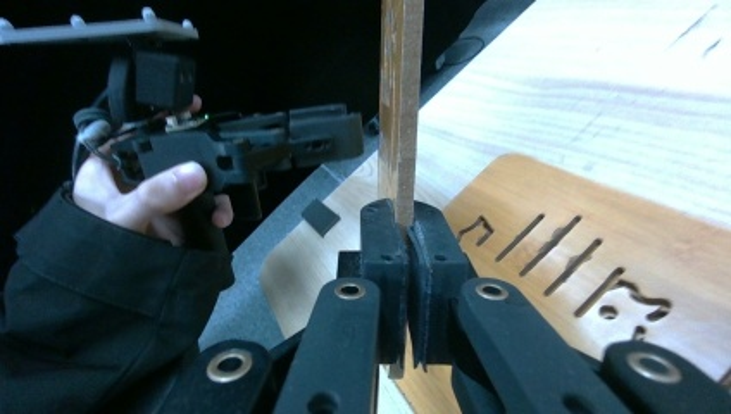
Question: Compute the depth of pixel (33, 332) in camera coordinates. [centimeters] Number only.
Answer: 17.8

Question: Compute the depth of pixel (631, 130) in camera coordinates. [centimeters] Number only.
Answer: 20.4

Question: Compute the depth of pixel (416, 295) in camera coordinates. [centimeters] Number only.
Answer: 8.3

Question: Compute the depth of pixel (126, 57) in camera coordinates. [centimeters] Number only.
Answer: 18.8

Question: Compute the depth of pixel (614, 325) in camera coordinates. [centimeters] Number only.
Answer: 14.2

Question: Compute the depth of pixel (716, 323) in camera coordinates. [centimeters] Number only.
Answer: 12.7

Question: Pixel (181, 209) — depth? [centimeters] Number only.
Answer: 21.5

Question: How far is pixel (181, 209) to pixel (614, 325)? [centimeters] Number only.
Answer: 21.8

